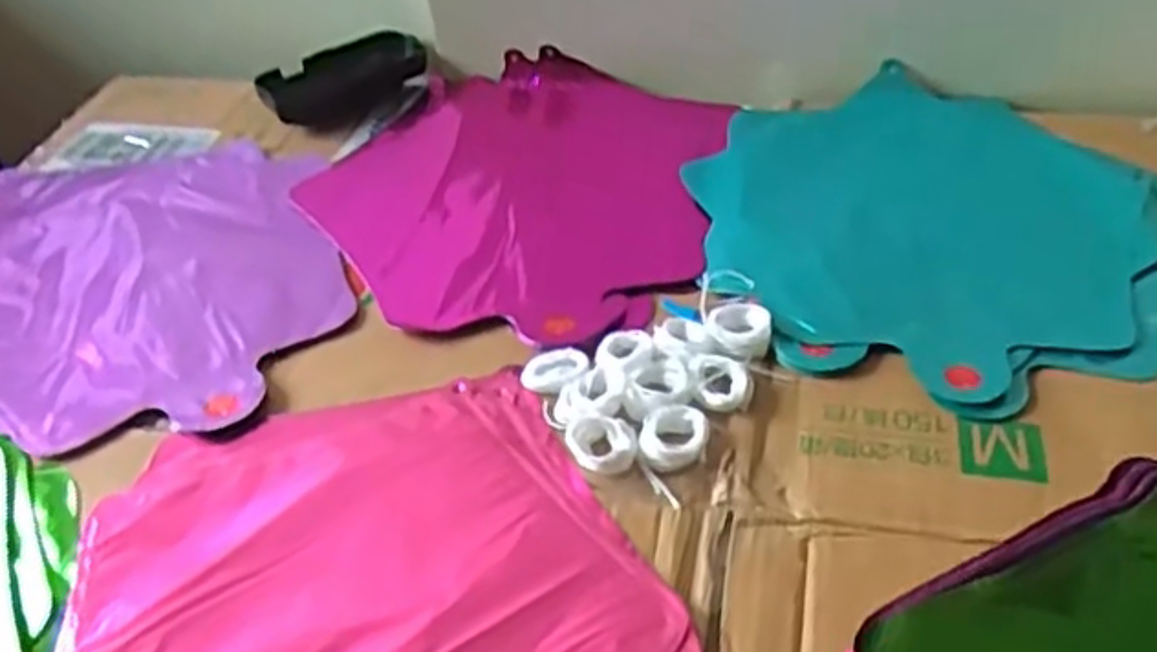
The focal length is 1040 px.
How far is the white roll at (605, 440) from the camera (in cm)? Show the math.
Edges: (563, 441), (637, 441)
Actual size ≈ 3.1 cm
Size in the image = 637 − 563 = 74 px
Depth = focal length × actual size ÷ size in the image = 1040 × 3.1 ÷ 74 = 43.6 cm
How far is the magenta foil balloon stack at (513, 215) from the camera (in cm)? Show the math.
Edges: (295, 201), (696, 201)
Actual size ≈ 23.1 cm
Size in the image = 696 − 295 = 401 px
Depth = focal length × actual size ÷ size in the image = 1040 × 23.1 ÷ 401 = 59.9 cm
